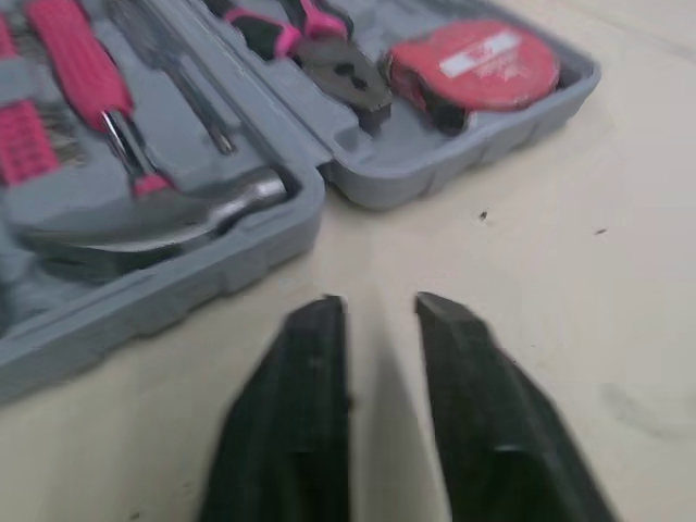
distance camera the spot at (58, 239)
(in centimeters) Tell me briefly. From where the picture was taken, the spot at (58, 239) is about 12 centimeters away.
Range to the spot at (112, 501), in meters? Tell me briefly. The distance from the camera to the spot at (112, 501) is 0.10 meters.
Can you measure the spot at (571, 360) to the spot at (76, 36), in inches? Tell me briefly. From the spot at (571, 360) to the spot at (76, 36) it is 9 inches.
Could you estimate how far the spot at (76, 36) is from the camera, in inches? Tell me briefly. The spot at (76, 36) appears at a camera distance of 7 inches.
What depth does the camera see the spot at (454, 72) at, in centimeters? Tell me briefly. Measured from the camera, the spot at (454, 72) is 17 centimeters away.
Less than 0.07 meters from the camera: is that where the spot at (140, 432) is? No.
